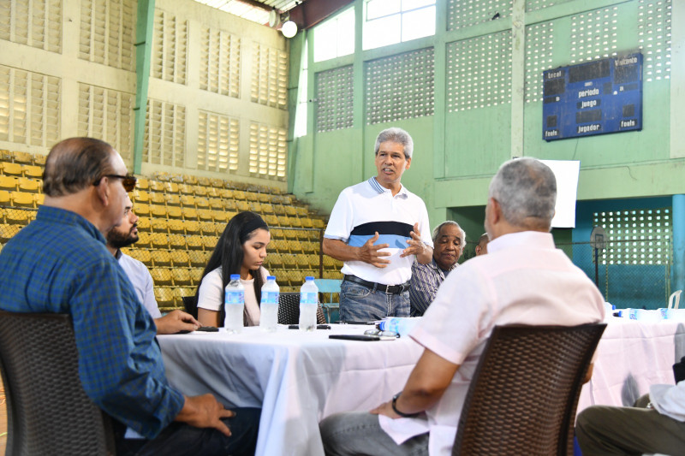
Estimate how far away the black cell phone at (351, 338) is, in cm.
207.8
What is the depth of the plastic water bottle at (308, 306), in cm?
242.0
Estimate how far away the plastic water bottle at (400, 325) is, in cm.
232.2
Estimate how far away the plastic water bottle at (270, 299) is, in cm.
238.1
